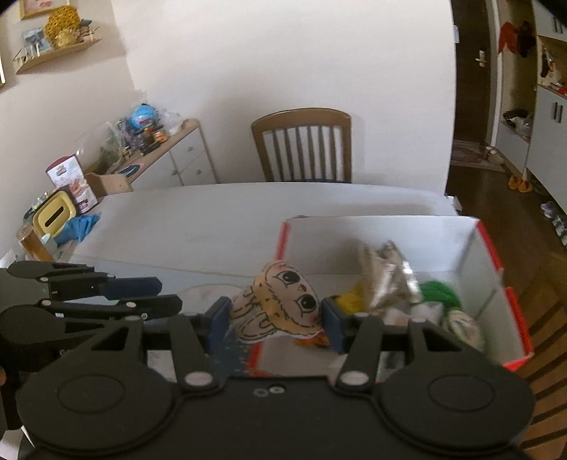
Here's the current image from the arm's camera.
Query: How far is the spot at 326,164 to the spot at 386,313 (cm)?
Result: 108.0 centimeters
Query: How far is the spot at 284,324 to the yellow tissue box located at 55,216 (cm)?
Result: 97.7 centimeters
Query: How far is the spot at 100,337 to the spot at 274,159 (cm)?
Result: 129.2 centimeters
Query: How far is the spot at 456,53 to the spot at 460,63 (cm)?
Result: 11.2 centimeters
